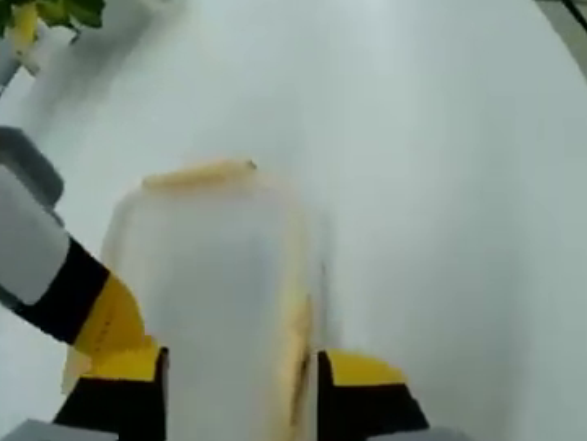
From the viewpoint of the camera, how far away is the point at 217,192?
0.247m

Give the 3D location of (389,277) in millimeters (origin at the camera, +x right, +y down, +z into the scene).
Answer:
(54, 32, 184)

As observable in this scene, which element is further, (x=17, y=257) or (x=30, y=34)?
(x=30, y=34)

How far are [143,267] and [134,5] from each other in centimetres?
39.6

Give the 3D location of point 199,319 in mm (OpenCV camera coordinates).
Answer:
(-58, 64, 207)

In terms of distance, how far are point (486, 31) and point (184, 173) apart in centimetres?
29.1

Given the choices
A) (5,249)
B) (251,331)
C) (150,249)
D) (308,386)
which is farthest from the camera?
(150,249)

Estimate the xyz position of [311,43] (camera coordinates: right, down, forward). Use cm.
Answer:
(2.1, -16.4, 29.0)

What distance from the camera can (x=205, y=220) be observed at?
9.43 inches

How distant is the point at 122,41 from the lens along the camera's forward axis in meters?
0.449

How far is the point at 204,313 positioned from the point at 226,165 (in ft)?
0.368

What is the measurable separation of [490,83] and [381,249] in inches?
6.01

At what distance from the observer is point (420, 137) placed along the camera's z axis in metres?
0.213

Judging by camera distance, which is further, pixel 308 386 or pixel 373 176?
pixel 373 176

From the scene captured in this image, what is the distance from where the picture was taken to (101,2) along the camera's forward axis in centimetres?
34.0

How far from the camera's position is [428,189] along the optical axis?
0.647ft

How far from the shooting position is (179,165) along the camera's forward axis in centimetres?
27.3

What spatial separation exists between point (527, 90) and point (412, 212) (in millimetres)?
139

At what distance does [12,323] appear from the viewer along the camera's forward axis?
262mm

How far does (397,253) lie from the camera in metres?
0.188

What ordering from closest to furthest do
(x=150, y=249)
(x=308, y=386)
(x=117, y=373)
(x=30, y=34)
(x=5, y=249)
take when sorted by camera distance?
(x=5, y=249), (x=117, y=373), (x=308, y=386), (x=150, y=249), (x=30, y=34)

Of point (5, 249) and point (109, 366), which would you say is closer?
point (5, 249)

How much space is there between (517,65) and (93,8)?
0.490 m
